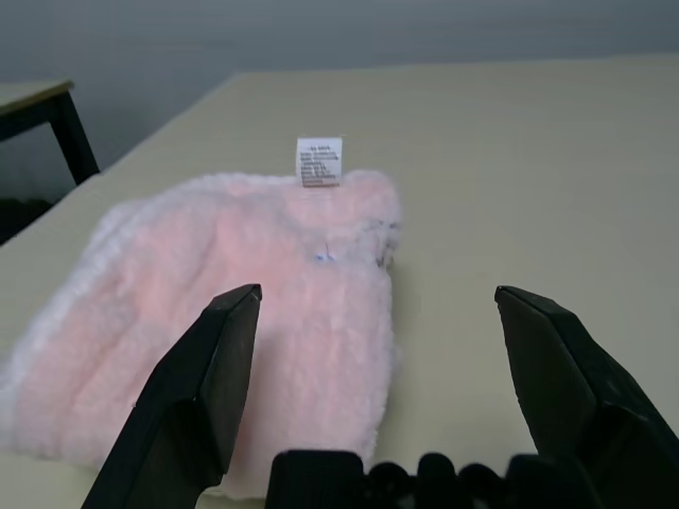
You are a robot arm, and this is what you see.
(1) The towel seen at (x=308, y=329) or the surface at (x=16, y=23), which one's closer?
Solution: The towel seen at (x=308, y=329)
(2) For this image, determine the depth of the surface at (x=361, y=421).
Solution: 139 mm
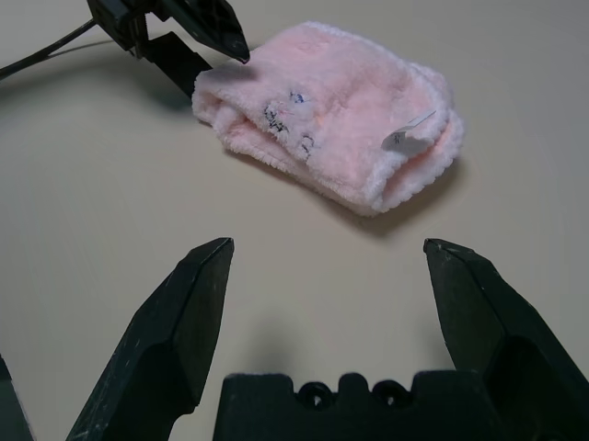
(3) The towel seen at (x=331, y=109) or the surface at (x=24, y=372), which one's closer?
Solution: The surface at (x=24, y=372)
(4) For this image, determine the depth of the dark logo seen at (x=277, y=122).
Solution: 219 mm
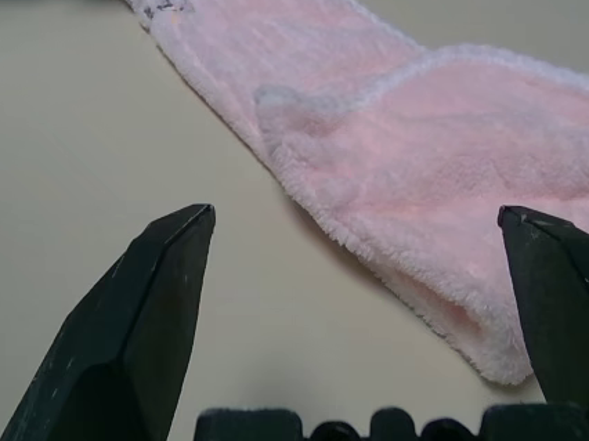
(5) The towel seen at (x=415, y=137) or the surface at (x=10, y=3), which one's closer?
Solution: The towel seen at (x=415, y=137)
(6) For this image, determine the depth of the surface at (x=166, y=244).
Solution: 100 mm
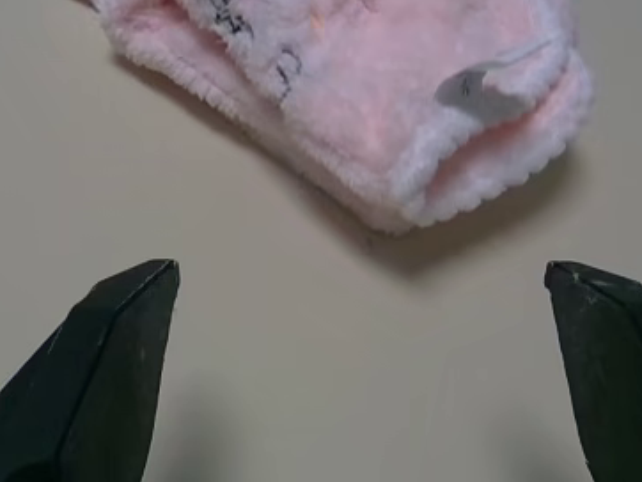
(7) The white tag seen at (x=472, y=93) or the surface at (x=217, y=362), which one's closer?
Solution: The surface at (x=217, y=362)
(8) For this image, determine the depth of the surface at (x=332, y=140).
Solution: 188 mm
